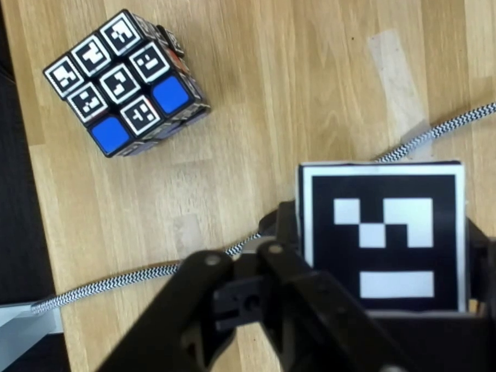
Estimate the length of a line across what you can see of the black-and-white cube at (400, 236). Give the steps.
Real span ≈ 5.5 cm
Edge pixels: (302, 238), (465, 236)
Span in the image = √((465 − 302)² + (238 − 236)²) = 163 px
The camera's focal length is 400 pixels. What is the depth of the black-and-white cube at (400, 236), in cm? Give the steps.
Distance from the camera = focal length × real span / span in the image = 400 × 5.5 / 163 = 13.5 cm
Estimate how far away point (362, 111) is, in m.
0.252
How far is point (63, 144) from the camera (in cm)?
25.8
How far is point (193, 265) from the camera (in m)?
0.112
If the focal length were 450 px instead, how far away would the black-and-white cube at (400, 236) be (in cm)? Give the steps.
Distance from the camera = focal length × real span / span in the image = 450 × 5.5 / 163 = 15.2 cm
